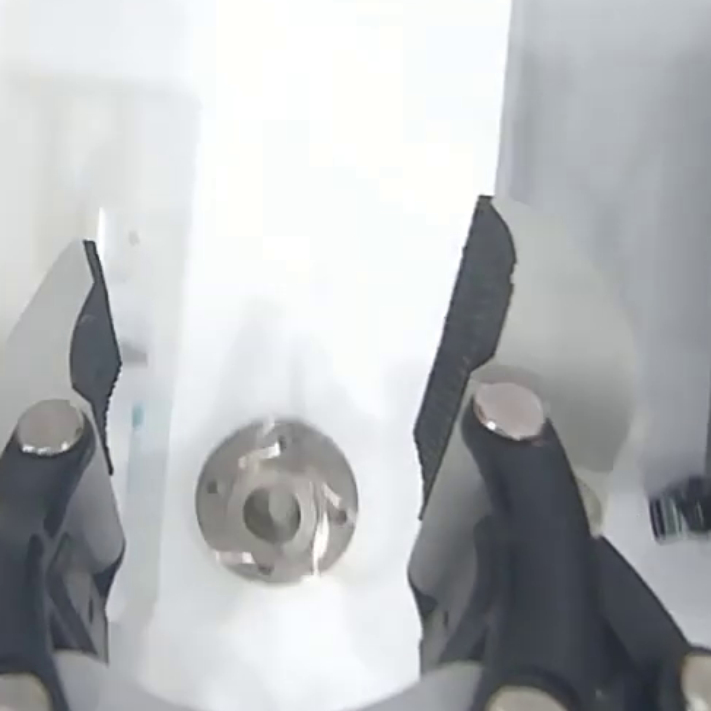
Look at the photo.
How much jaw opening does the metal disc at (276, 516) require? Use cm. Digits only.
6

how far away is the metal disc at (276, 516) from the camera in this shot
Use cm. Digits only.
24

